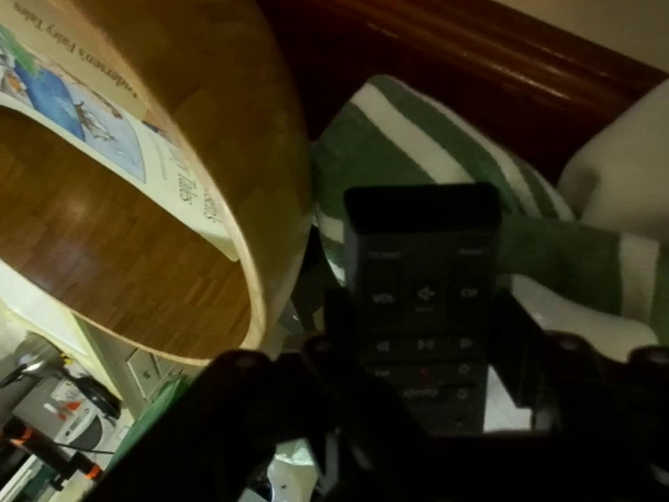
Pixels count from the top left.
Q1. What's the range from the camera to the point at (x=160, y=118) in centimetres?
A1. 14.3

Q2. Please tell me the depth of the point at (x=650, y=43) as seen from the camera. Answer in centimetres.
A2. 23.3

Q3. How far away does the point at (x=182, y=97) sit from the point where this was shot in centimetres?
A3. 14.6

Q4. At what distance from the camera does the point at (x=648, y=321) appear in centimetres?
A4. 19.9

